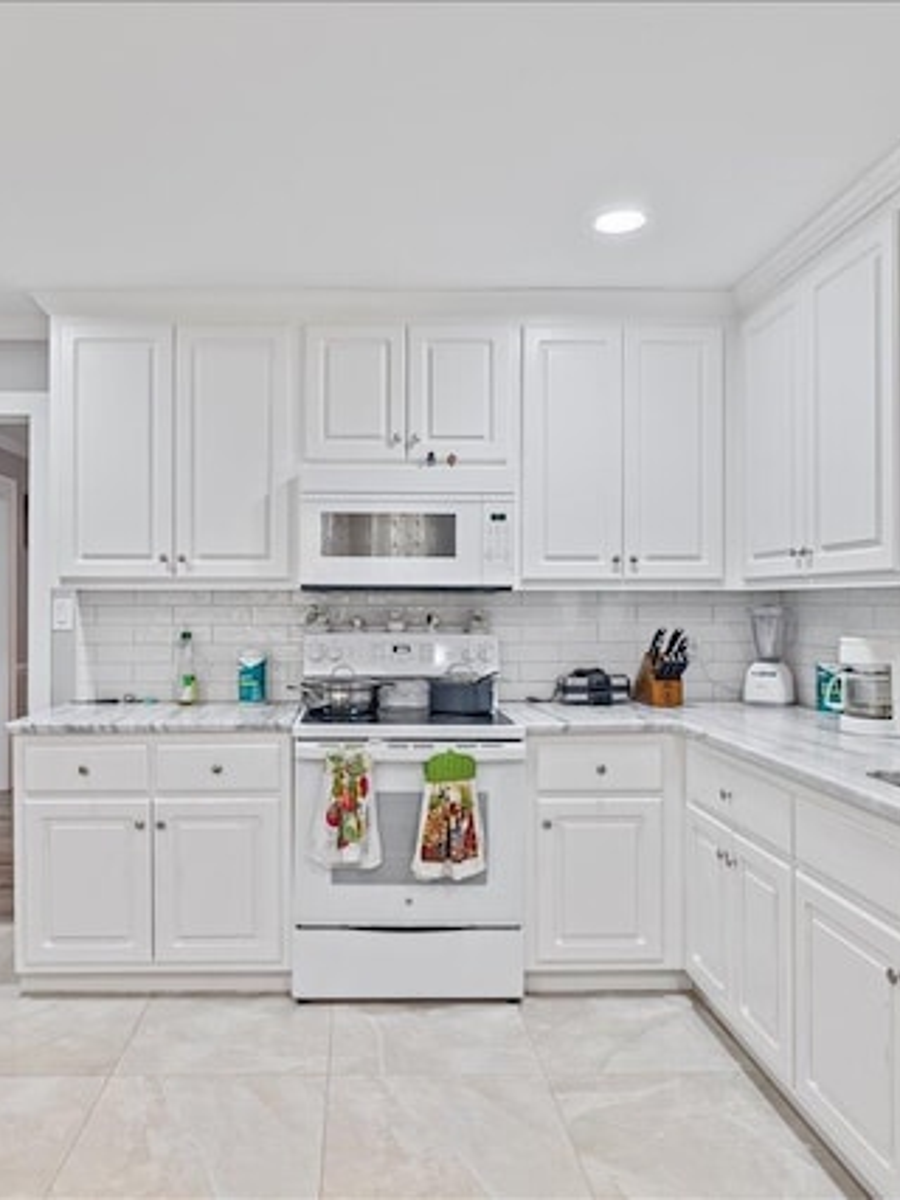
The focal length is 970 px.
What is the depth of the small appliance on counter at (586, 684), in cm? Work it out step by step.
Edge pixels: (554, 687), (630, 687)
True size ≈ 28.8 cm
Apparent size = 630 − 554 = 76 px
Depth = focal length × true size ÷ apparent size = 970 × 28.8 ÷ 76 = 367.6 cm
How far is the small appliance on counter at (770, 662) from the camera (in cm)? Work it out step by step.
Edge pixels: (770, 604), (770, 706)
True size ≈ 38.5 cm
Apparent size = 706 − 604 = 102 px
Depth = focal length × true size ÷ apparent size = 970 × 38.5 ÷ 102 = 366.1 cm
